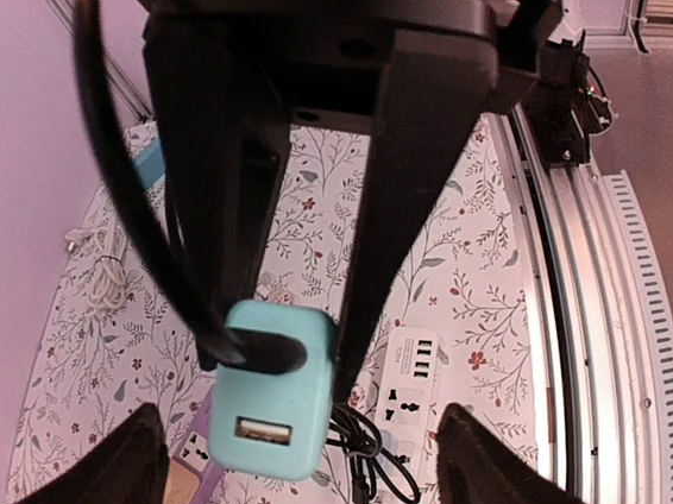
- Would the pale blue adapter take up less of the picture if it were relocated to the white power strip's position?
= yes
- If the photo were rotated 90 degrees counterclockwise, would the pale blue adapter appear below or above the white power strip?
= below
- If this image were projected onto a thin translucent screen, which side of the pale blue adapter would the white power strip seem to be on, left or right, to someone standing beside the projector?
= right
